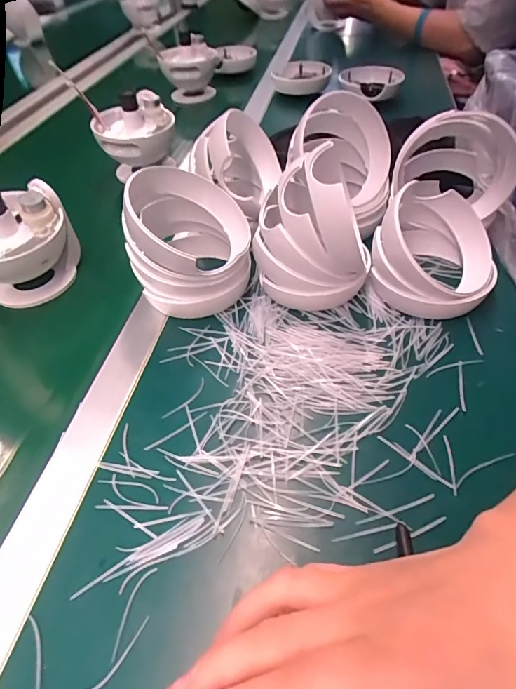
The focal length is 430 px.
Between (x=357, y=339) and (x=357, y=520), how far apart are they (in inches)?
6.54

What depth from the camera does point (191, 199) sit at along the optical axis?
1.416 ft

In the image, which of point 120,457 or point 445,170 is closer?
point 120,457

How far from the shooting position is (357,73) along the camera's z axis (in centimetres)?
82.6

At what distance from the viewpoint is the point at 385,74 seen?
852mm

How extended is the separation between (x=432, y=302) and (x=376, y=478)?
176 mm

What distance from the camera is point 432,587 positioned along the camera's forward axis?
0.523ft

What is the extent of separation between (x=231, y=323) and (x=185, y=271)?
7.4cm

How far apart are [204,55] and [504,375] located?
0.848 meters

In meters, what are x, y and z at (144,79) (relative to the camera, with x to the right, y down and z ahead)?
(-0.398, -0.929, 1.496)

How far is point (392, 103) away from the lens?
0.822 metres

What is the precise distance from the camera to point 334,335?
39.8 centimetres

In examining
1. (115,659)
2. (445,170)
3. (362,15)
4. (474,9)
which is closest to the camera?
(115,659)

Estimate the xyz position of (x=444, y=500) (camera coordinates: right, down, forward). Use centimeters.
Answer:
(12.5, 10.5, 28.7)

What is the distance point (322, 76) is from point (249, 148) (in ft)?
1.545

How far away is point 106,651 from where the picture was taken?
0.243 meters

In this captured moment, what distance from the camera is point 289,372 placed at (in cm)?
36.9

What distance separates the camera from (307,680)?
5.53 inches

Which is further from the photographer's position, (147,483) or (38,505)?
(38,505)

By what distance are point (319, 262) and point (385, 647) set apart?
291 millimetres

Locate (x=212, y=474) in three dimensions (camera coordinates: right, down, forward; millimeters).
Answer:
(-34, 95, 312)

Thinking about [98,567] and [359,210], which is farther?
[359,210]

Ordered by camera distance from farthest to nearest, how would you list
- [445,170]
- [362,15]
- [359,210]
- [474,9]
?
[362,15] → [474,9] → [445,170] → [359,210]
